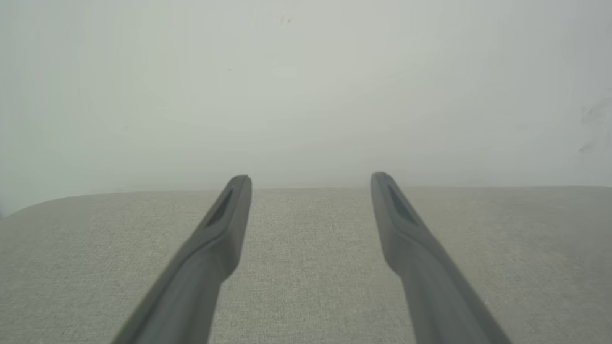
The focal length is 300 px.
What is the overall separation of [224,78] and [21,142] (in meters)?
0.443

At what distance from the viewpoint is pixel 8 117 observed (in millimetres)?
602

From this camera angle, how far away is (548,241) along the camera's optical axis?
0.359 meters

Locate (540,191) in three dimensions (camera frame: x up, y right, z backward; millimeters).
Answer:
(-35, 408, -497)

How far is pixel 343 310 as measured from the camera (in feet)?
0.891

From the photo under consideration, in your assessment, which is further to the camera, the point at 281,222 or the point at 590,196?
the point at 590,196

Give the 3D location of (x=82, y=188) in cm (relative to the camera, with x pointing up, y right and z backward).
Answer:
(-3.4, -48.4, -67.9)

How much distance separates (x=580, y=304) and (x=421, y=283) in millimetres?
332

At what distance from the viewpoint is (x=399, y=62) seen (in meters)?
0.580

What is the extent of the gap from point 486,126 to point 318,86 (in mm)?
393

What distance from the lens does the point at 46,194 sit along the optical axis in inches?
26.96

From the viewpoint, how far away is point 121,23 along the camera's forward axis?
0.532 meters

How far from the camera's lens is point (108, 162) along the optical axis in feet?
2.146

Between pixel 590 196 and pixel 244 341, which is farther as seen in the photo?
pixel 590 196

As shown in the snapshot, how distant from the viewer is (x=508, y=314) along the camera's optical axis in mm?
263

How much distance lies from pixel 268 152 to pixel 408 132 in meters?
0.308

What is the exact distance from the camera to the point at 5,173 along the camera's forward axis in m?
0.659

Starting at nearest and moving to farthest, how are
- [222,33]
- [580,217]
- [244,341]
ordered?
[244,341], [580,217], [222,33]

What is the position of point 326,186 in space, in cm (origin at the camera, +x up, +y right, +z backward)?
(-3.1, 4.9, -69.6)

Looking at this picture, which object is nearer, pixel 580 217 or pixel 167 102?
pixel 580 217

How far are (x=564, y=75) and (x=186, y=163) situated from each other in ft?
2.765

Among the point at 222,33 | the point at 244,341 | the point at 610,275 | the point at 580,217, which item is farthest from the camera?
the point at 222,33

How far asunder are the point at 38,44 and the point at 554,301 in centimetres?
84.2
